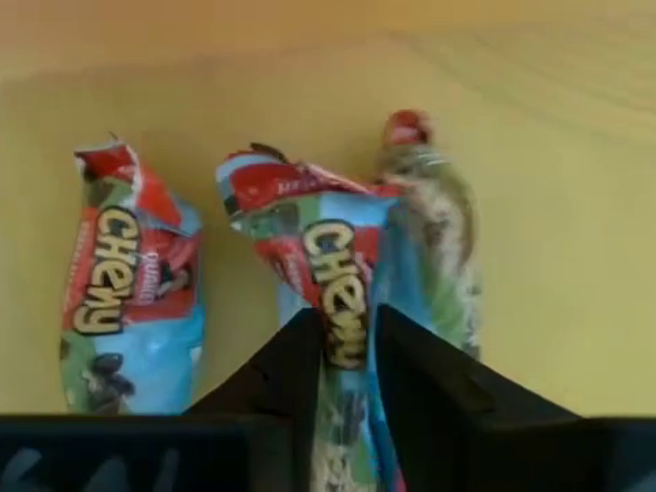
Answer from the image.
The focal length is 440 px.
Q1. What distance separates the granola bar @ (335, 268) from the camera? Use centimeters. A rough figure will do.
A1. 10

